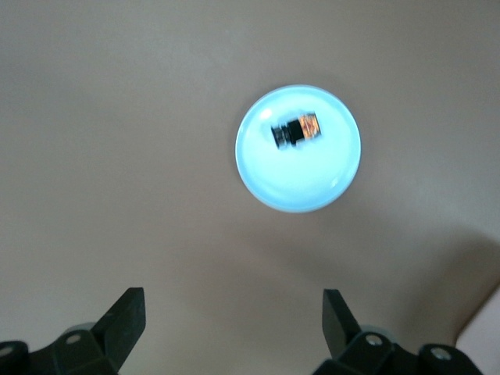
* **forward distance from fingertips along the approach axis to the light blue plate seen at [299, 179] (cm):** 31.6
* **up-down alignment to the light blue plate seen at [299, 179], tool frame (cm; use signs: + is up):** 5.3
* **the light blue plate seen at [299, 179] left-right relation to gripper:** right
